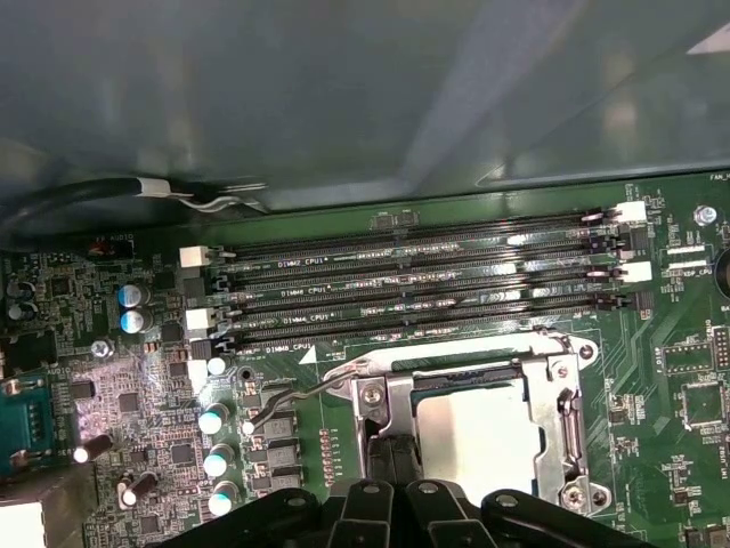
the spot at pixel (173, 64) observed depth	2.5 inches
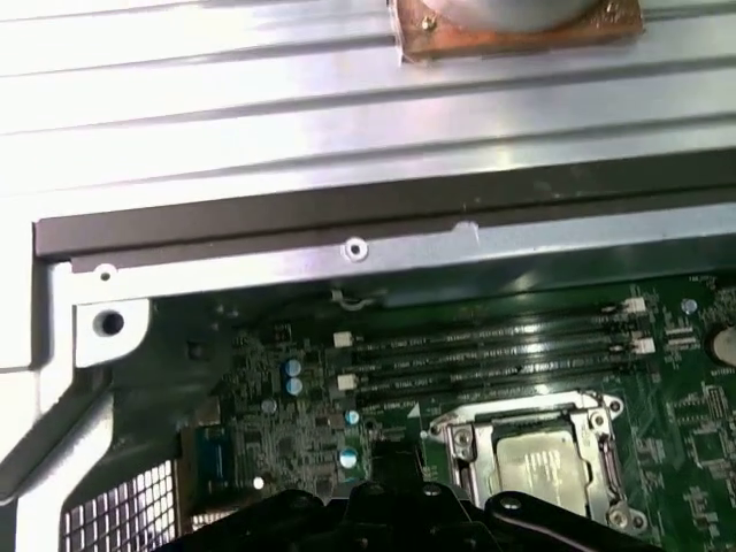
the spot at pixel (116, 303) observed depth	3.5 inches
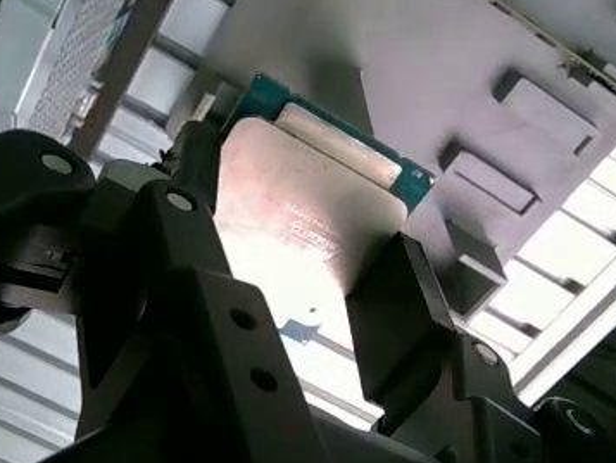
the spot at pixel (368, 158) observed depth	5.8 inches
